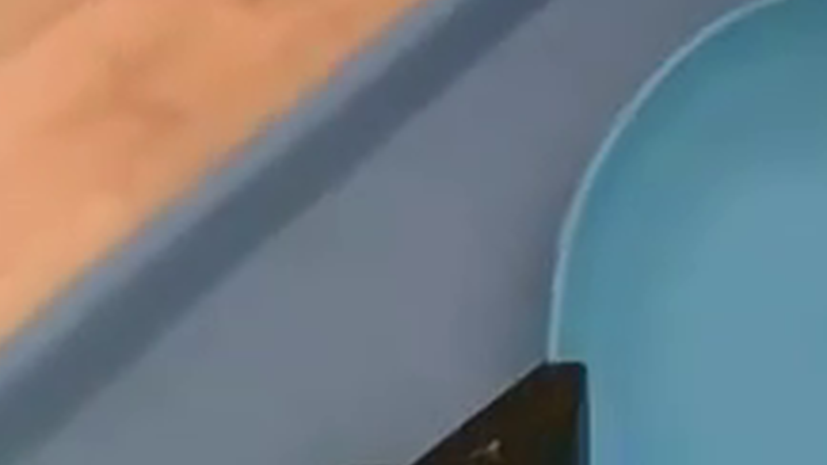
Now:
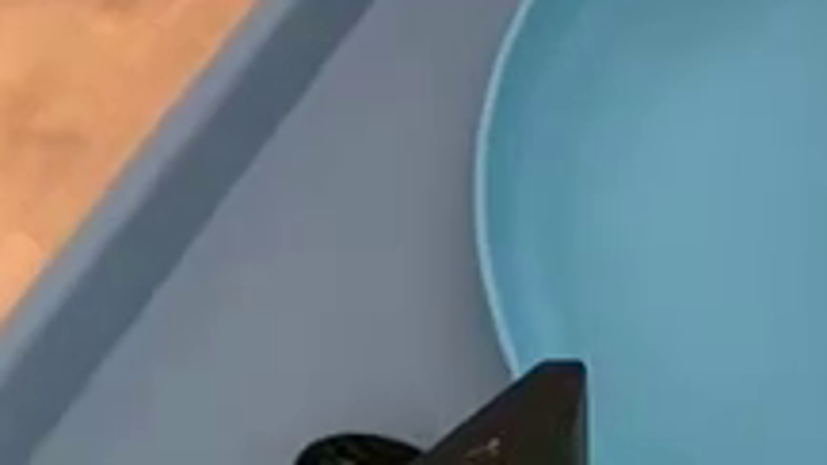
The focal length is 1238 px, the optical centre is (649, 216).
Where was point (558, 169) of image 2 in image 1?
[639, 251]
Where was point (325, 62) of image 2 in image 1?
[438, 95]
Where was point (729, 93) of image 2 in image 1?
[817, 214]
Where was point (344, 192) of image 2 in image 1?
[428, 225]
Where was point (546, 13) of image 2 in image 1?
[665, 98]
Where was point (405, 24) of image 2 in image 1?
[522, 75]
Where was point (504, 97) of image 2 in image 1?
[608, 170]
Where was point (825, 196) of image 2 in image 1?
out of view
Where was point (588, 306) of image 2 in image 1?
[640, 391]
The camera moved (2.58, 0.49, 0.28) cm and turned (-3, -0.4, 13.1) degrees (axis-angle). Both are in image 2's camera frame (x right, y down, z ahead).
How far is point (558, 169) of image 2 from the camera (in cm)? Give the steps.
In image 1: (639, 251)
Lens distortion: small
Without the rotation = (639, 251) rotated by (3, 0.4, -13.1) degrees = (648, 187)
Shift in x = 648 − 558 = 90 px
Pixels from centre = 648 − 649 = -1 px
Depth = (focal length × move right − pixels from centre × move ahead) ÷ shift = (1238 × 2.58 − (-1) × 0.28) ÷ 90 = (3194.04 − (-0.28)) ÷ 90 = 3194.32 ÷ 90 = 35.5 cm
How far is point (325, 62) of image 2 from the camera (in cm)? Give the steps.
In image 1: (438, 95)
Lens distortion: small
Without the rotation = (438, 95) rotated by (3, 0.4, -13.1) degrees = (416, 80)
Shift in x = 416 − 325 = 91 px
Pixels from centre = 416 − 649 = -233 px
Depth = (focal length × move right − pixels from centre × move ahead) ÷ shift = (1238 × 2.58 − (-233) × 0.28) ÷ 91 = (3194.04 − (-65.24)) ÷ 91 = 3259.28 ÷ 91 = 35.8 cm
